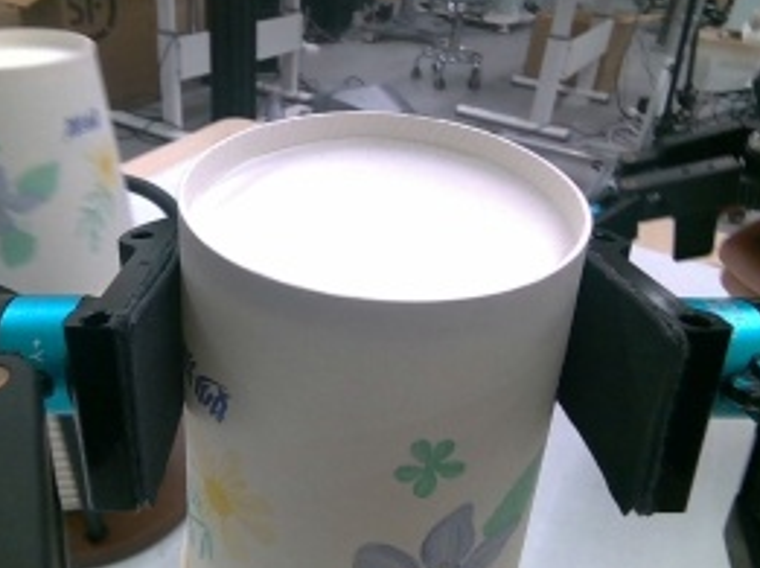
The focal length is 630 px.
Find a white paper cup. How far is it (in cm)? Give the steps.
Location: (382, 234)
Opposite edges: (196, 359), (560, 359)
Span in pixels = 560 - 196 = 364 px
Real span ≈ 4.8 cm
Distance = focal length · real span / span in pixels = 630 · 4.8 / 364 = 8.3 cm
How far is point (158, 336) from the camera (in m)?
0.083
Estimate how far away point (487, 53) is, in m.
3.983
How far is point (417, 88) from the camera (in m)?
3.207
